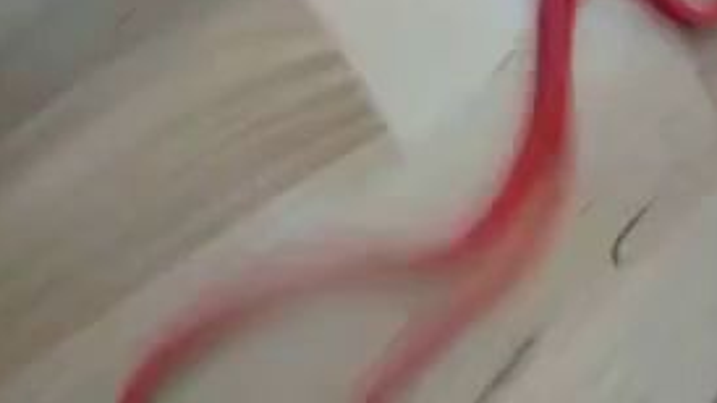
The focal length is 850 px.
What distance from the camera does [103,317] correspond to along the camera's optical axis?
0.099 metres

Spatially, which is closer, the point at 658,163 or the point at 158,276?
the point at 158,276

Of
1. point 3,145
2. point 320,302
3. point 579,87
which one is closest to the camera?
point 3,145

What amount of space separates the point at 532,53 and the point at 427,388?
0.052 m

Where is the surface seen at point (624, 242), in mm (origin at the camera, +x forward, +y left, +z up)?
(145, -43, -7)

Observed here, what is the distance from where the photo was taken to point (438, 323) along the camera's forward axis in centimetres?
12.5

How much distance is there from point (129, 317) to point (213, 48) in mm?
35

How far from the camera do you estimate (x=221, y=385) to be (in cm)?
10.7

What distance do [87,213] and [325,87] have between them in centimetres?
3.6

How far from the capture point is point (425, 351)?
124mm

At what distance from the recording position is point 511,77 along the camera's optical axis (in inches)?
5.16

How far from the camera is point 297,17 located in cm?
11.2

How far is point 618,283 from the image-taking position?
14.4 centimetres

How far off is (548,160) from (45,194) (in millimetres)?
76

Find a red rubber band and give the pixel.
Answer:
(454,268)

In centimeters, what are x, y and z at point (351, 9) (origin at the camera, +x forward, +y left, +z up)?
(11.7, 0.1, 2.5)

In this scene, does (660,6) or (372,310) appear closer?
(372,310)

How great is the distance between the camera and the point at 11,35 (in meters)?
0.093
